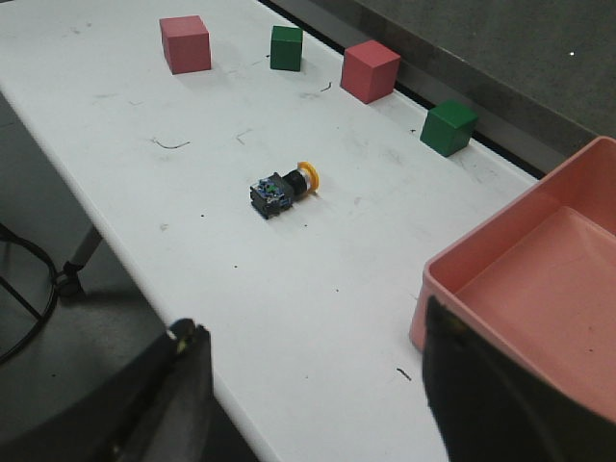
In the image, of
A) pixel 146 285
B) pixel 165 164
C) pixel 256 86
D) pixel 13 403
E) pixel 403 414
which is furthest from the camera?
pixel 13 403

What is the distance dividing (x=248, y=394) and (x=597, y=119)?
1.623 ft

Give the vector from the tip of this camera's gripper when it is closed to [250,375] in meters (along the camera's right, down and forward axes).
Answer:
(-0.050, 0.103, 0.296)

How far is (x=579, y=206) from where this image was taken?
1.873 feet

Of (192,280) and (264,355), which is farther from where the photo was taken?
(192,280)

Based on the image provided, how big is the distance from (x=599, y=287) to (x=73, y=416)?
0.553 metres

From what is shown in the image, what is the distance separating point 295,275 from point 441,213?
0.202m

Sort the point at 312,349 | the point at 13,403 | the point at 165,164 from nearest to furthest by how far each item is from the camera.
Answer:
1. the point at 312,349
2. the point at 165,164
3. the point at 13,403

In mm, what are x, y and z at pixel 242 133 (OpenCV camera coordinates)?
(-85, -117, 639)

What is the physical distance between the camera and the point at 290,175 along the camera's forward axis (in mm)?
548

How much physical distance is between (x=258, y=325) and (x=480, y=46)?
492 mm

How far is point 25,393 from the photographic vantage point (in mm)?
1099

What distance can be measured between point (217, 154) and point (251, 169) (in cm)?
5.2

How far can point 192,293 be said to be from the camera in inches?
18.25

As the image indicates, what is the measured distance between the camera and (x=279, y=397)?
40.2cm

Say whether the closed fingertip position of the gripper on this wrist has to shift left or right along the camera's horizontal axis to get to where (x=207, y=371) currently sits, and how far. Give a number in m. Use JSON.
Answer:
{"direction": "left", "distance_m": 0.026}

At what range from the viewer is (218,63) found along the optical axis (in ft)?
2.468

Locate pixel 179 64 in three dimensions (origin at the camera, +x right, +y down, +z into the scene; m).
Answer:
(-0.187, -0.232, 0.711)

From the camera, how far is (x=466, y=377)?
3.46 inches

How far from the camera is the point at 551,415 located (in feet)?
0.229

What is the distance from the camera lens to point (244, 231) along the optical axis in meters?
0.523

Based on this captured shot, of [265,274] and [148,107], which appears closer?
[265,274]

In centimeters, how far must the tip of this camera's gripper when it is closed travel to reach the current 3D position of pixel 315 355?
32.7

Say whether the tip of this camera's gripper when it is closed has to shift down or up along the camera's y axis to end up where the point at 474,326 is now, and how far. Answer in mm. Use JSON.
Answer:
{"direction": "down", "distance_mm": 48}

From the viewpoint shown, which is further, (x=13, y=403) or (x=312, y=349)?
(x=13, y=403)

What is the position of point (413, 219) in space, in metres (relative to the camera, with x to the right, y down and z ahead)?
(0.127, 0.000, 0.557)

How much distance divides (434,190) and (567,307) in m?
0.197
